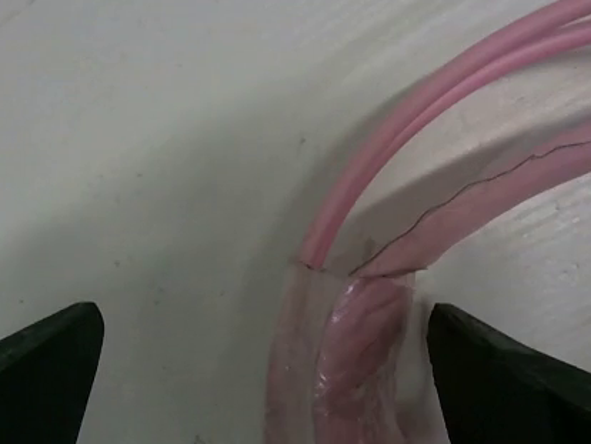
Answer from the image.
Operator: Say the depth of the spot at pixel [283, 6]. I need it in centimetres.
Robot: Roughly 15.5 centimetres from the viewpoint.
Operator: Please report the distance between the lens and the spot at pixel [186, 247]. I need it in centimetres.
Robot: Looks like 16.0 centimetres.
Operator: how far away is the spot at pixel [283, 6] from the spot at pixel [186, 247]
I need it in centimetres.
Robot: Estimated: 7.2 centimetres.
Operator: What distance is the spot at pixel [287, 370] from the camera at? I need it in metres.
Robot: Close to 0.148 metres.
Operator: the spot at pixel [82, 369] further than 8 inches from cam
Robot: no
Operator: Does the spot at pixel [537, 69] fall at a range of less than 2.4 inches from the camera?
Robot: no
